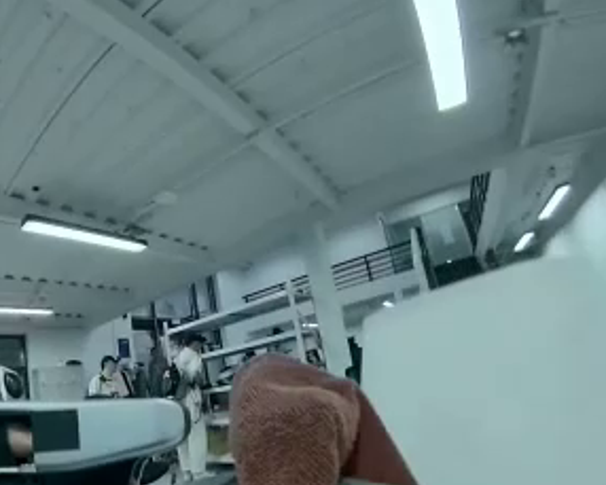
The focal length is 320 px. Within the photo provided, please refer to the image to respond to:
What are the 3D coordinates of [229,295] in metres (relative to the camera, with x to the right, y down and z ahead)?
(-1.298, 0.911, 5.531)

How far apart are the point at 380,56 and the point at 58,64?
191.0 centimetres

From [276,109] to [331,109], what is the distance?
416 mm

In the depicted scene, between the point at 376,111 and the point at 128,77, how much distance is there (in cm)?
176.4

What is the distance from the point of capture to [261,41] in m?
1.81

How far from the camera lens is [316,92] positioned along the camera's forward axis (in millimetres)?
2269

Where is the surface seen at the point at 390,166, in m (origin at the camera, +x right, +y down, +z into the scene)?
(0.896, -0.800, 3.320)

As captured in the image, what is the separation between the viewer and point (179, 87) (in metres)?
1.96

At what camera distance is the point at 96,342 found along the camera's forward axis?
4560 millimetres

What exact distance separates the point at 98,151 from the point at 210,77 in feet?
3.43

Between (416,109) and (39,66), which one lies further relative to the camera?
(416,109)

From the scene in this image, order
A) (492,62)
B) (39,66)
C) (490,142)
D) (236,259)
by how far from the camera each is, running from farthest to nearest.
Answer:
(236,259) > (490,142) > (492,62) > (39,66)

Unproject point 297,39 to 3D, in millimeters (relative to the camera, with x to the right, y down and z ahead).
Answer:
(-22, -1214, 1840)

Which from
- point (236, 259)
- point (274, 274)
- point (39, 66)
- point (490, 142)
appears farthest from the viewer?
point (274, 274)

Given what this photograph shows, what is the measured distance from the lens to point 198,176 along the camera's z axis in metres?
2.77

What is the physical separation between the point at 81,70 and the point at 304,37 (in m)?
1.28

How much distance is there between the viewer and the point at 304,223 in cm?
371.6

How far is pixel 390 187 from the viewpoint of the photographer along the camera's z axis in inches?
133.75

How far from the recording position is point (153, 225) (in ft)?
11.00

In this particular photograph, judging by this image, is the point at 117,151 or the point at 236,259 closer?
the point at 117,151

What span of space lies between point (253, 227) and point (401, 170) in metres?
1.84

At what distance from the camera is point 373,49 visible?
199.2 cm

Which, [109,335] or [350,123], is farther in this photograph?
[109,335]
